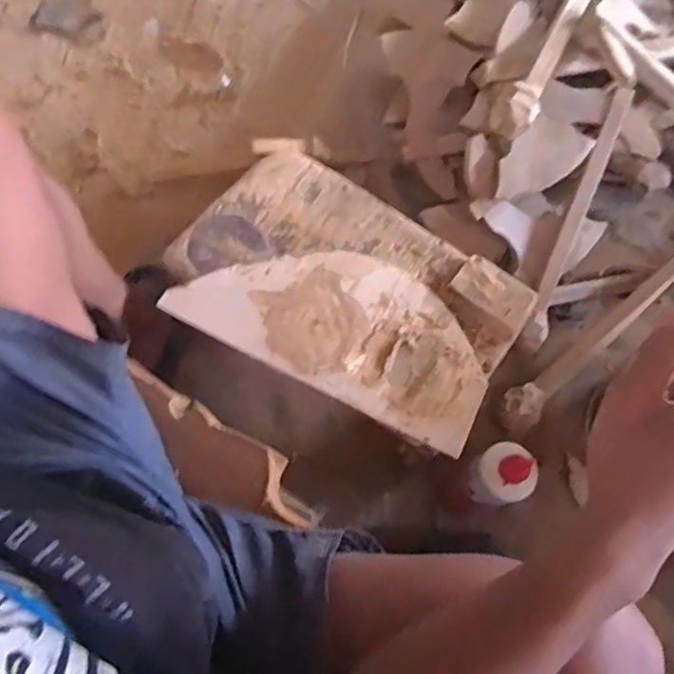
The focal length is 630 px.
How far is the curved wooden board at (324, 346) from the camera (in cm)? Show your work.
Edges: (167, 289), (465, 444)
Actual size ≈ 39.2 cm
Size in the image = √((465 − 167)² + (444 − 289)²) = 336 px
Distance from the camera = focal length × actual size ÷ size in the image = 630 × 39.2 ÷ 336 = 73.5 cm
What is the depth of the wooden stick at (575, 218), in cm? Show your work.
Edges: (625, 86), (527, 351)
Actual size ≈ 40.5 cm
Size in the image = √((625 − 527)² + (351 − 86)²) = 283 px
Distance from the camera = focal length × actual size ÷ size in the image = 630 × 40.5 ÷ 283 = 90.2 cm
